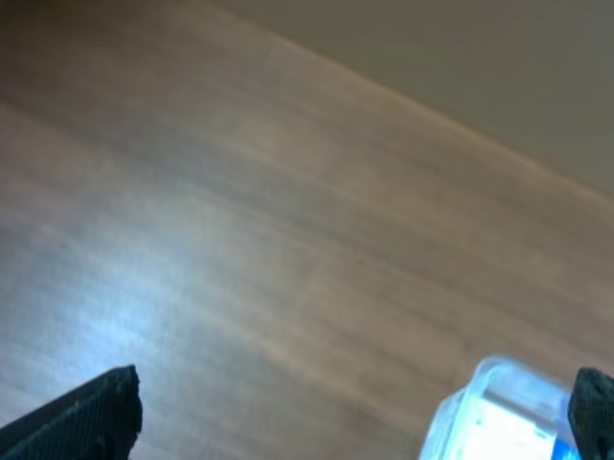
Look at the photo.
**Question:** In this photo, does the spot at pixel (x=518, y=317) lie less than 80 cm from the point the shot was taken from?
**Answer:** Yes

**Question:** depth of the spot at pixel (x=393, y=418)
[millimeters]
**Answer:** It's 370 mm away.

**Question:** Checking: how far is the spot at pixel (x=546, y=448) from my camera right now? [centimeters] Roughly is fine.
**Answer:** 33 cm, roughly.

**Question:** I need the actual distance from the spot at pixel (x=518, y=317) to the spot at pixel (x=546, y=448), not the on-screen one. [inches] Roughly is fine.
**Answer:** Roughly 5 in.

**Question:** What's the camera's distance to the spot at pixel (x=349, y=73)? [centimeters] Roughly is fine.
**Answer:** 59 cm from the camera.

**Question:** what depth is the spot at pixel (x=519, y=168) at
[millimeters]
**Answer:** I'd say 545 mm.

